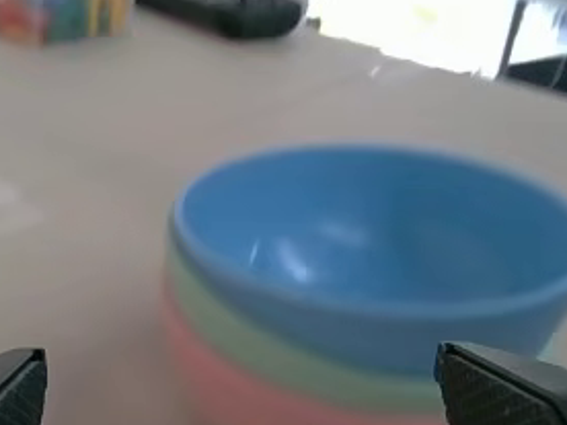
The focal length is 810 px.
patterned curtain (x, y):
Patterned curtain not found.
camera proximity the point at (27, 333) vs the point at (204, 292):
The point at (204, 292).
depth at the point at (175, 245):
24.9 cm.
